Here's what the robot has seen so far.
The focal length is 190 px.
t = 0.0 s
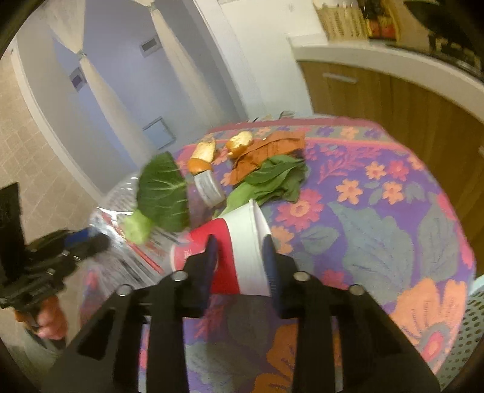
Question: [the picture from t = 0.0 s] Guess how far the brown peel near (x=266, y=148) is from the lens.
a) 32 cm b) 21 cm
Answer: b

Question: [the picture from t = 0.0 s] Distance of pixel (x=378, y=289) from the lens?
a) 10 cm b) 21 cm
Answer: a

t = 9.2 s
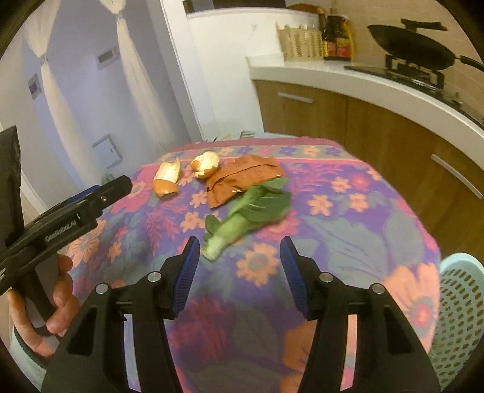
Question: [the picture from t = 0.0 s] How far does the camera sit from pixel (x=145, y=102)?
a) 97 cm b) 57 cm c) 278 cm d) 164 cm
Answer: d

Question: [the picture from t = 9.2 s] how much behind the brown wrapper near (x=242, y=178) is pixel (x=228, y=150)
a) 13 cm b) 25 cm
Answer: a

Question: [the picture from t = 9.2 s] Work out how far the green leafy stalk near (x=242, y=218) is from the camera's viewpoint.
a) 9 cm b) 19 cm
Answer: b

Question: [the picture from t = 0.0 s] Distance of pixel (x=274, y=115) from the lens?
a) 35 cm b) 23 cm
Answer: a

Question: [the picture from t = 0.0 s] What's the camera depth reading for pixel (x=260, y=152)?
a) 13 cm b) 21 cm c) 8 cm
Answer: b

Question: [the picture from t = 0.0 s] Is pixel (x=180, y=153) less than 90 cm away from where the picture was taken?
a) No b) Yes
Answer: b

